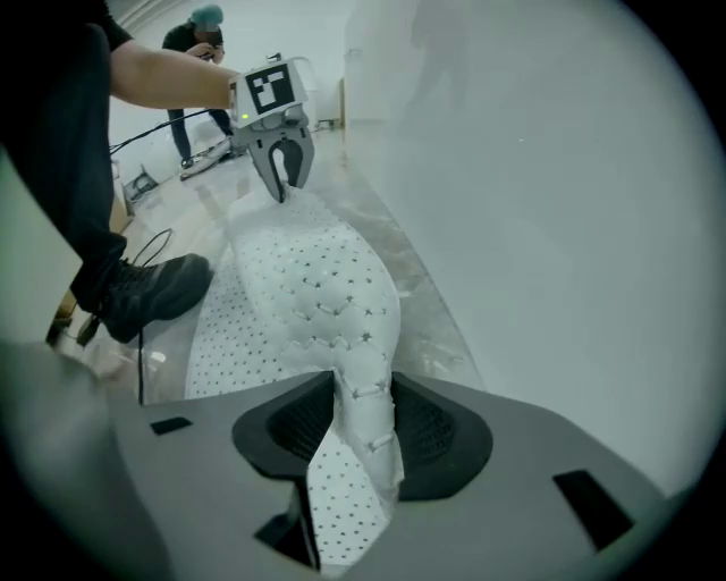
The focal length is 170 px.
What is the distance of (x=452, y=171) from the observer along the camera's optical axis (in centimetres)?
17.6

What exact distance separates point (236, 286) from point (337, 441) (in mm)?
256

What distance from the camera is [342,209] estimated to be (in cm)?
38.1

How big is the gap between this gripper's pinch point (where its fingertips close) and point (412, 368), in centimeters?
11.5

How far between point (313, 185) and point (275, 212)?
0.30 meters

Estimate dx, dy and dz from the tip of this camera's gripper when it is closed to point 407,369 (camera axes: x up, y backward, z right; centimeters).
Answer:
(-4.3, -8.0, 6.4)

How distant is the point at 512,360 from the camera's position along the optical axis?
13.3cm

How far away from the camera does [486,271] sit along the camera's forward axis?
16.2 centimetres

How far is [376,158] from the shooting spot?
382mm

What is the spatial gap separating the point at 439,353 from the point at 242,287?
0.30 metres

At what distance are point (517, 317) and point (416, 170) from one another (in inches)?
10.07

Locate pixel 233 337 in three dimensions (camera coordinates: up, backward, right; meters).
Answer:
(-0.067, -0.194, -0.168)

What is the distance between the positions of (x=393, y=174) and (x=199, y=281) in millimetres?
429

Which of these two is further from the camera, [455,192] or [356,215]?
[356,215]

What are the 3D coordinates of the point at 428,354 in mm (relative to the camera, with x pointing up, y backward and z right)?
(-83, -197, 85)

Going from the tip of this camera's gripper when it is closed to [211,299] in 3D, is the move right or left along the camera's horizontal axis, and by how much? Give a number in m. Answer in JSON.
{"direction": "left", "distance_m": 0.235}

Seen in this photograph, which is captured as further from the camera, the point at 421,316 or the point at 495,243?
the point at 421,316

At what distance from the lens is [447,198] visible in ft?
0.65

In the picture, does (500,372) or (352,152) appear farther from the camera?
(352,152)

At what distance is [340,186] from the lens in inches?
18.09

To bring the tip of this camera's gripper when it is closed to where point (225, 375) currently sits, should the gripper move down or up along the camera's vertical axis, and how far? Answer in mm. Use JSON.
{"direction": "down", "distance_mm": 55}

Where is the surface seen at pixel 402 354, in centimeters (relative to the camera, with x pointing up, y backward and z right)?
(-8.1, -19.7, 5.2)

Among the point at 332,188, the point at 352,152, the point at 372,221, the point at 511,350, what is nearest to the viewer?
the point at 511,350

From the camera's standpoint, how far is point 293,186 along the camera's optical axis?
0.820ft

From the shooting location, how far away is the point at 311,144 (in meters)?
0.22

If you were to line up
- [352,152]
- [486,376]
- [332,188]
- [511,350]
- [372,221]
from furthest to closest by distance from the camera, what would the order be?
1. [352,152]
2. [332,188]
3. [372,221]
4. [486,376]
5. [511,350]

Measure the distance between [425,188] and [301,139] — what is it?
20.6 centimetres
